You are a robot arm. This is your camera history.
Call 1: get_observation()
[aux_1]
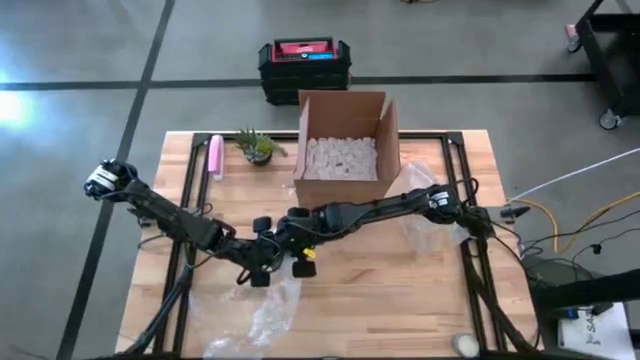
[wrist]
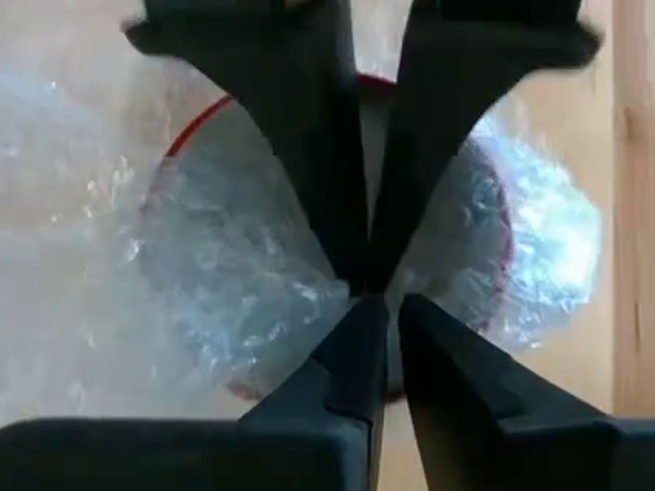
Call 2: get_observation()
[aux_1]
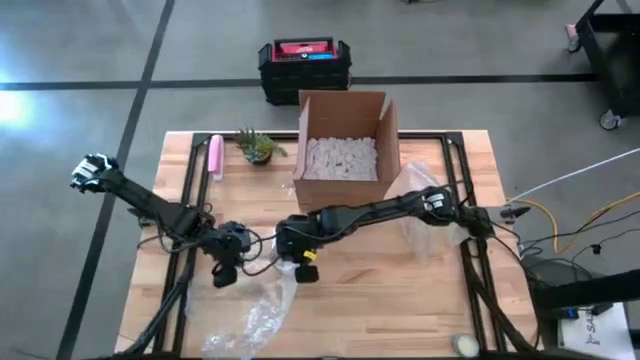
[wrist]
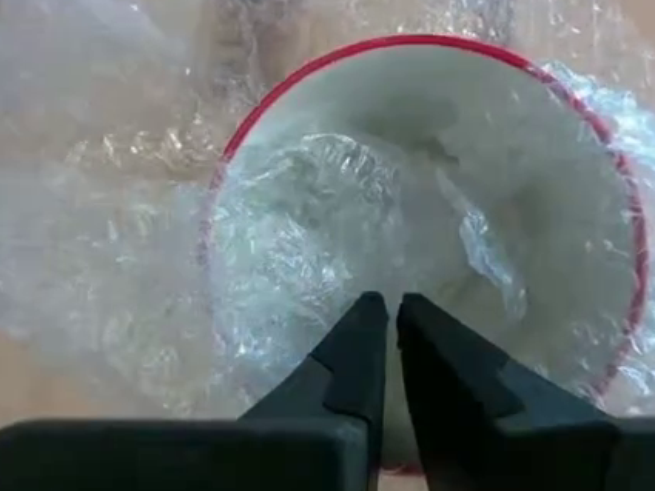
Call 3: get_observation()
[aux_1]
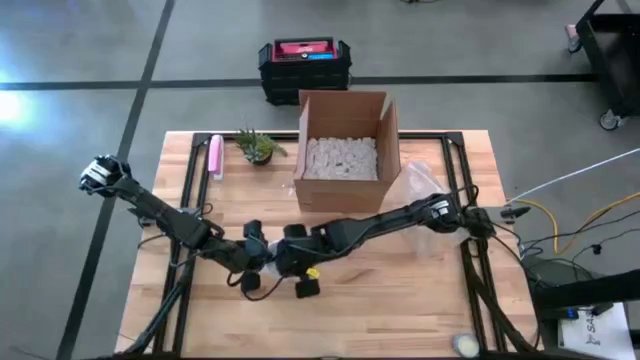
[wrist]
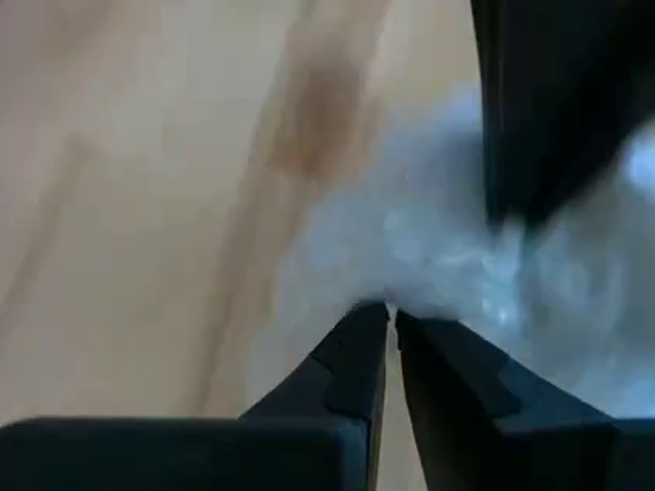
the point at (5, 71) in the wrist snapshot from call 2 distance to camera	19.9 centimetres
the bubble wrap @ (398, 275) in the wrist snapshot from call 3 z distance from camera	11.0 centimetres
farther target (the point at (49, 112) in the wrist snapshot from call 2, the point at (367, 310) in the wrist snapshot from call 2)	The point at (49, 112) in the wrist snapshot from call 2
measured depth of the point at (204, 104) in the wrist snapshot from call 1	19.0 centimetres
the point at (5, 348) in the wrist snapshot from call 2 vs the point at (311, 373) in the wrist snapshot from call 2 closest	The point at (311, 373) in the wrist snapshot from call 2
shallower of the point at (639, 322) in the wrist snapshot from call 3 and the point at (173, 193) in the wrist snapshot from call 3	The point at (639, 322) in the wrist snapshot from call 3
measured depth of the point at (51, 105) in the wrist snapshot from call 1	19.4 centimetres
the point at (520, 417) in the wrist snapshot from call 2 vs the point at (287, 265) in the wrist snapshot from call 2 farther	The point at (287, 265) in the wrist snapshot from call 2
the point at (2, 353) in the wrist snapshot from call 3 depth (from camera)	19.9 centimetres
